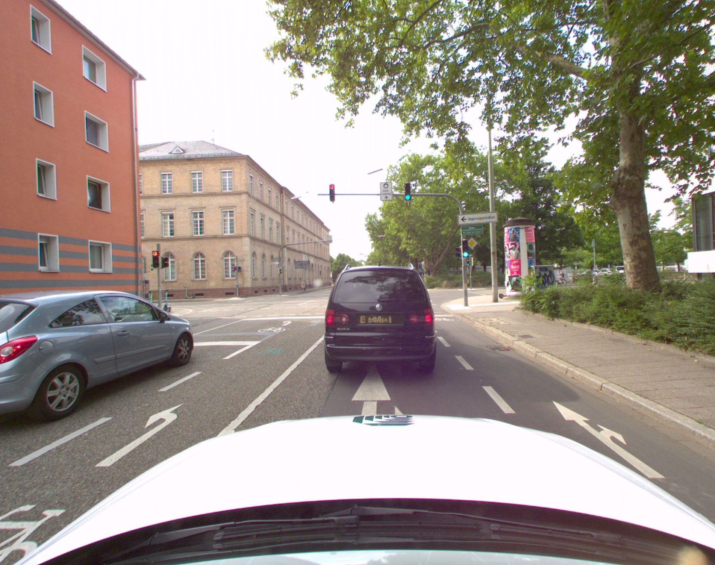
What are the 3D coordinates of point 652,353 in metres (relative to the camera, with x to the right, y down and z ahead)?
(4.94, 1.17, 5.84)

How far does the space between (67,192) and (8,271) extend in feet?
13.1

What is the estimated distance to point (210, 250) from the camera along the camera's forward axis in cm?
3638

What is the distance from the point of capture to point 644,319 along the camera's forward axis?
676cm

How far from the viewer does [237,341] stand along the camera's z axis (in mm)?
9348

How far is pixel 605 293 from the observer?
7.68m

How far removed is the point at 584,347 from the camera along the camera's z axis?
672 centimetres

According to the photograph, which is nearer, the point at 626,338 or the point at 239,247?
the point at 626,338

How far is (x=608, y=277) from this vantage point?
9.82 metres

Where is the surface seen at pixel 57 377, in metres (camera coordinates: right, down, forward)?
(-3.29, 1.04, 4.24)

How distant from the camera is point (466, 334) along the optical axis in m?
9.49

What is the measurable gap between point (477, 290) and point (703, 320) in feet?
85.7

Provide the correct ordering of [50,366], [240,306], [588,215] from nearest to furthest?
1. [50,366]
2. [588,215]
3. [240,306]

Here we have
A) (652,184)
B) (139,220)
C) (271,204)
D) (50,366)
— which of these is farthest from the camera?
(271,204)

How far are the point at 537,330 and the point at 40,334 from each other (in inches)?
357

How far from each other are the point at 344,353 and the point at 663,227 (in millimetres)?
48890

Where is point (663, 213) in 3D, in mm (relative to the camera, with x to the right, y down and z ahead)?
(34022, -7565, 38415)

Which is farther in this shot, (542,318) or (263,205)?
(263,205)

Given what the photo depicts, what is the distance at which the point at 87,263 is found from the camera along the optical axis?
52.9 feet

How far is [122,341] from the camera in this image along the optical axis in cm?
524

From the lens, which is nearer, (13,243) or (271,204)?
(13,243)

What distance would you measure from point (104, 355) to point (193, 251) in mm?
34204

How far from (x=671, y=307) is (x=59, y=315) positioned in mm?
9077
